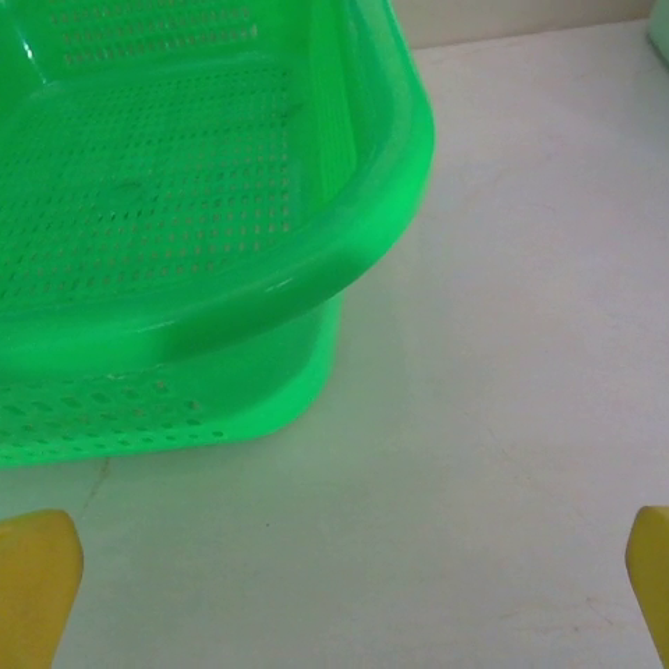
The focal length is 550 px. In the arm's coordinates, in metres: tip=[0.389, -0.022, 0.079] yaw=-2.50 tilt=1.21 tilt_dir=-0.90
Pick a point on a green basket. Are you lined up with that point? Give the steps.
Green basket: pixel (174, 208)
Where the gripper would land if lowered straight down: (374, 639)
Error right in the image: about -0.089 m
Error up in the image: about 0.190 m
Image right, in the arm's axes = (cos(yaw), sin(yaw)) = (cos(-2.50), sin(-2.50)) = (-0.801, -0.598)
Image up, in the arm's axes = (-sin(yaw), cos(yaw)) = (0.598, -0.801)
Move = error right * image right + error up * image up = -0.089 * (-0.801, -0.598) + 0.190 * (0.598, -0.801) = (0.185, -0.099) m
Goal = tip + move = (0.389, -0.022) + (0.185, -0.099) = (0.574, -0.121) m
Length of the move = sqrt(0.185^2 + (-0.099)^2) = 0.210 m
Lined up (within 0.02 m)? 0.210 >= 0.02, so no
